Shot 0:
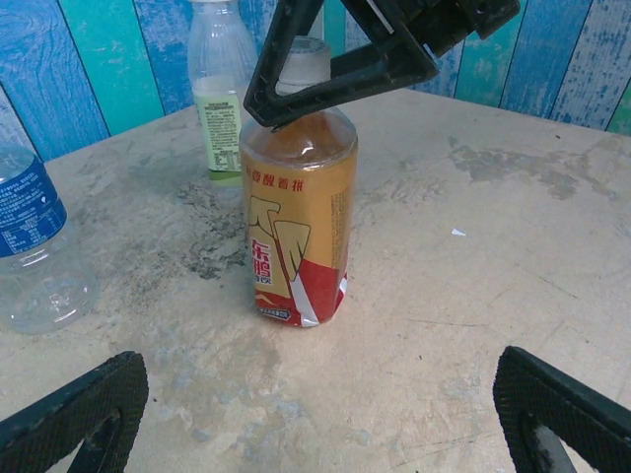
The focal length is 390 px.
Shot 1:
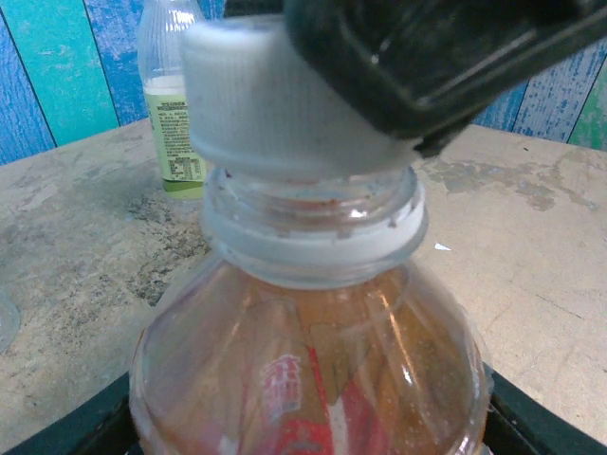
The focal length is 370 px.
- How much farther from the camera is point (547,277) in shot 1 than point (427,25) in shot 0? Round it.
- 15 centimetres
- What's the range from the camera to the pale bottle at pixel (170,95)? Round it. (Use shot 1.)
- roughly 27 centimetres
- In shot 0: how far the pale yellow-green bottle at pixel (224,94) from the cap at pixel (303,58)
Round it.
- roughly 17 centimetres
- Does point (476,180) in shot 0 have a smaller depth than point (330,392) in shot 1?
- nope
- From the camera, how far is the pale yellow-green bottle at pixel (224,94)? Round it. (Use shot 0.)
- roughly 32 centimetres
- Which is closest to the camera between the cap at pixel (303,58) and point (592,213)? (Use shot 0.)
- the cap at pixel (303,58)
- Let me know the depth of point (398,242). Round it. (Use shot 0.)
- roughly 35 centimetres
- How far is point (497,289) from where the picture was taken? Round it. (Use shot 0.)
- roughly 31 centimetres
